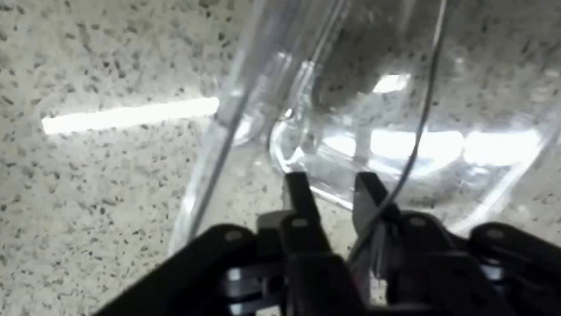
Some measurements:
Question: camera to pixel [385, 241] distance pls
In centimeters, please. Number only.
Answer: 13.9

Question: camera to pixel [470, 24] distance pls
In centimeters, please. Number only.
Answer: 17.4

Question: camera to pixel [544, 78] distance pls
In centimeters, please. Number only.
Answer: 18.7

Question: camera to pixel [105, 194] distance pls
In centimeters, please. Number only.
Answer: 20.3

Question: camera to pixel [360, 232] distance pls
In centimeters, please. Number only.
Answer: 16.5

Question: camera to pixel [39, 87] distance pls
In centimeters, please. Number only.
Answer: 17.5

